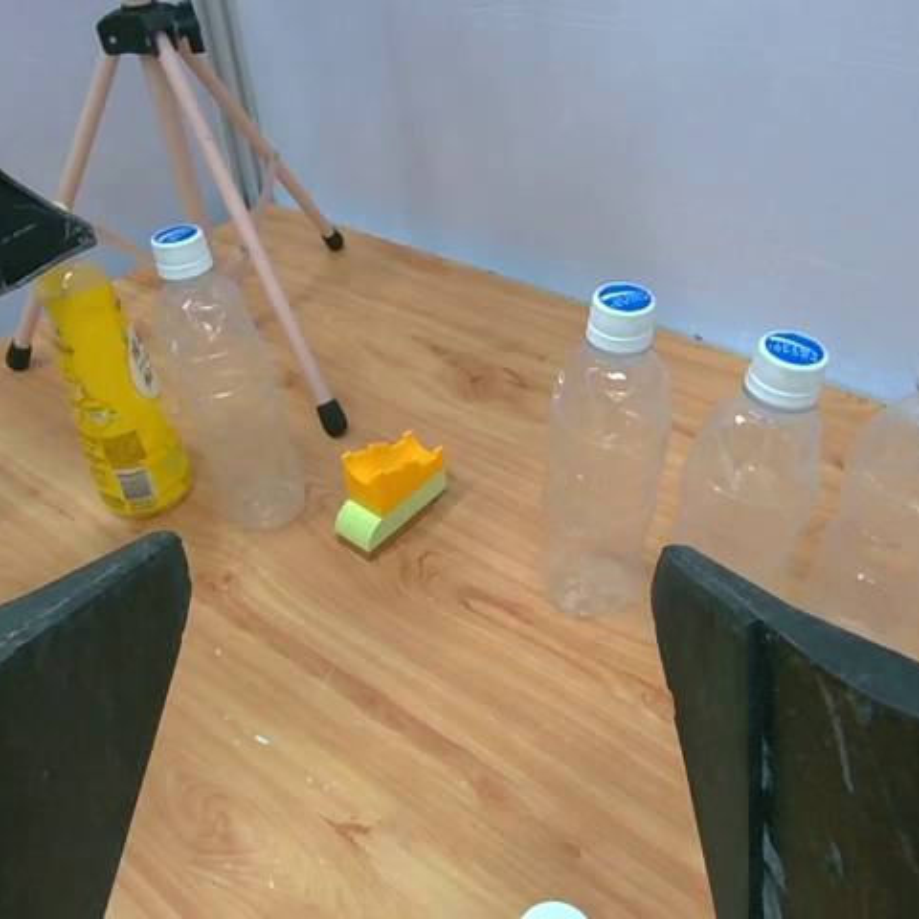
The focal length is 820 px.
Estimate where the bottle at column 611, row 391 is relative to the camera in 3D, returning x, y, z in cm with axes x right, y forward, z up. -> (7.8, 39.6, 3.0)
